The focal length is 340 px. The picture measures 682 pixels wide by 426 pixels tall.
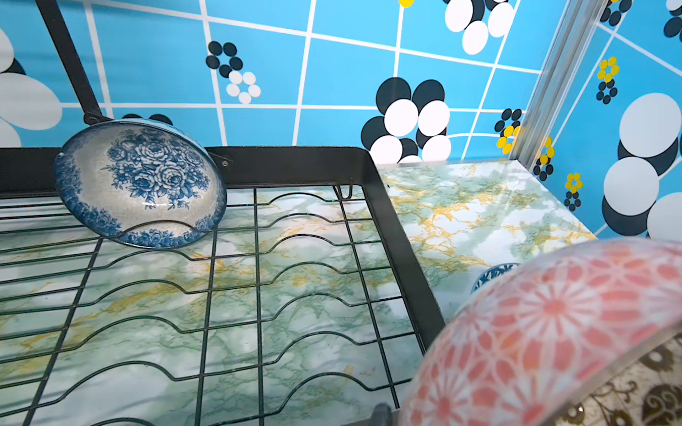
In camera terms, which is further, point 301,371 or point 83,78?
point 83,78

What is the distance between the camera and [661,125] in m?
0.379

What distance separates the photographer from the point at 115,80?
0.418 m

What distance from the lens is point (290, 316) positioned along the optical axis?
1.003ft

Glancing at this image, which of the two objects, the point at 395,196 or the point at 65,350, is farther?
the point at 395,196

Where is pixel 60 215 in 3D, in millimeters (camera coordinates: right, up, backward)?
(-272, -4, -390)

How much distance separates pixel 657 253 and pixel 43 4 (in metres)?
0.374

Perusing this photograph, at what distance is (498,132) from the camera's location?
0.571m

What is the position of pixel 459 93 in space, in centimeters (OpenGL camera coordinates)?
(18.6, 17.4, -51.2)

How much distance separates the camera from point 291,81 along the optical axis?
17.83 inches

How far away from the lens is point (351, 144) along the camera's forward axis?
523 millimetres

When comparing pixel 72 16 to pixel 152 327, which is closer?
pixel 152 327

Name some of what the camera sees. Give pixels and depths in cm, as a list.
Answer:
- blue-and-white floral bowl [140, 182]: 35.0 cm

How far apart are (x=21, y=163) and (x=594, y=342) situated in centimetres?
45.3

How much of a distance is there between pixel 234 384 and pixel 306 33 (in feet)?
1.182

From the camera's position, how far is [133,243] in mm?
352

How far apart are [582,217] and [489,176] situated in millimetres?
166

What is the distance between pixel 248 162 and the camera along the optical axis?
0.393 metres
